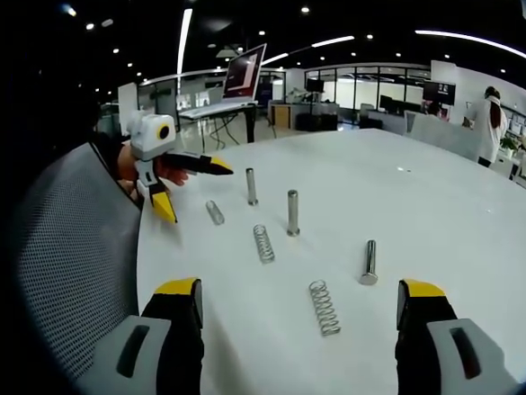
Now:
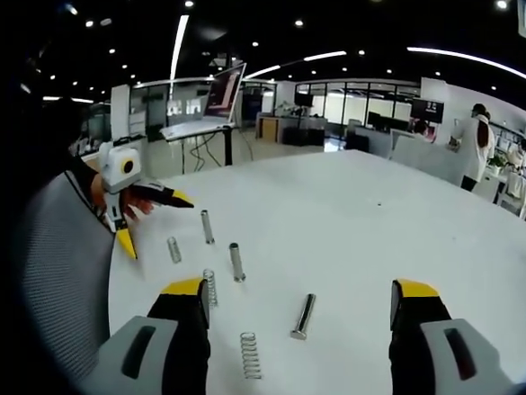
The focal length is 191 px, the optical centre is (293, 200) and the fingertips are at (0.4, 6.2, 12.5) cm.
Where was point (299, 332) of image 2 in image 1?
[371, 274]
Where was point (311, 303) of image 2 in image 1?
[373, 248]
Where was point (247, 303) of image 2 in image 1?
[307, 254]
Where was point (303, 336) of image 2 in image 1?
[374, 279]
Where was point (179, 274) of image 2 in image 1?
[223, 236]
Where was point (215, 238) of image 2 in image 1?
[258, 200]
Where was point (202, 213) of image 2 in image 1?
[248, 171]
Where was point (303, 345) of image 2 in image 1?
[374, 289]
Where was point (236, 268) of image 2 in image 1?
[292, 220]
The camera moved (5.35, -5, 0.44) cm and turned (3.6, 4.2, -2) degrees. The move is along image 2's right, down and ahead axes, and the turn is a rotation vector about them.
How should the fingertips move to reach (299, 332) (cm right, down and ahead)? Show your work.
Match in image 1: (371, 274)
Lens distortion: too large to triangulate
Depth by eye ≈ 16.6 cm
Right of the camera ≈ 0.7 cm
Down from the camera ≈ 14.0 cm
Offset = (right, down, depth) - fingertips = (0.7, 14.0, 16.6) - (0.4, 6.2, 12.5) = (0.3, 7.8, 4.1) cm
Would closing now pinch that exact spot? no
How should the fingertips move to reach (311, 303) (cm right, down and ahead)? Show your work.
Match in image 1: (373, 248)
Lens distortion: too large to triangulate
Depth by eye ≈ 20.4 cm
Right of the camera ≈ 2.2 cm
Down from the camera ≈ 12.4 cm
Offset = (right, down, depth) - fingertips = (2.2, 12.4, 20.4) - (0.4, 6.2, 12.5) = (1.8, 6.2, 7.9) cm
Would closing now pinch that exact spot? no
